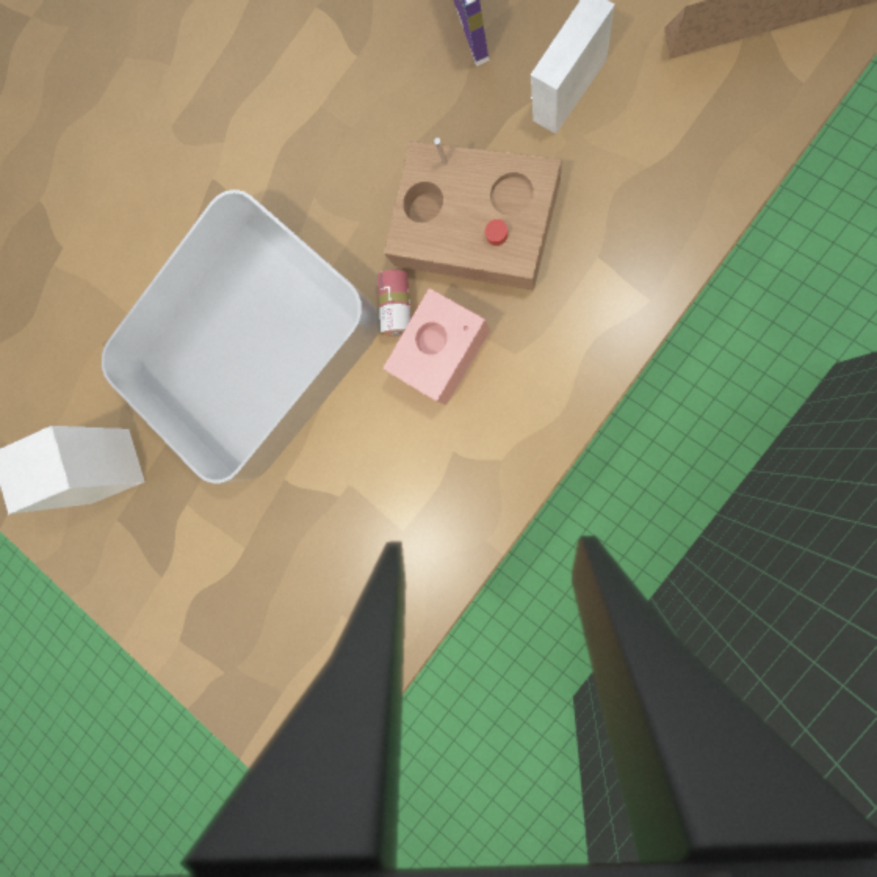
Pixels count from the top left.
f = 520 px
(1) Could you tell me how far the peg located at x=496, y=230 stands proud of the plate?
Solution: 0.9 centimeters
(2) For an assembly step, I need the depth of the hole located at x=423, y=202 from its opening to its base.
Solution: 1.9 centimeters
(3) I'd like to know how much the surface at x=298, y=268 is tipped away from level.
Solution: 0°
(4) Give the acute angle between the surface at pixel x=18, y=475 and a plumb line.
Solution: 90°
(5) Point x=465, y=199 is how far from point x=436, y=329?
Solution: 10.4 centimeters
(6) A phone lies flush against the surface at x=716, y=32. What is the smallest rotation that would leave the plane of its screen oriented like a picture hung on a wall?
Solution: 0°
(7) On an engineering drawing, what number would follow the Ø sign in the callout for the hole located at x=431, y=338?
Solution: 2.6 centimeters
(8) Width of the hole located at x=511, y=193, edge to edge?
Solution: 3.3 centimeters
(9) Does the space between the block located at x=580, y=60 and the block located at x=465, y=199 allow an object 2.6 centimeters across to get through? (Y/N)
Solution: Y
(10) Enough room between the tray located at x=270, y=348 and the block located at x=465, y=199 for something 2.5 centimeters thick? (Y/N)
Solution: Y
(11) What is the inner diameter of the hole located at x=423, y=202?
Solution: 3.3 centimeters
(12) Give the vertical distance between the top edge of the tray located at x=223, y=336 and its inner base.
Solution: 4.4 centimeters
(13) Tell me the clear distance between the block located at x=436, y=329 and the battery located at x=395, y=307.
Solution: 0.4 centimeters
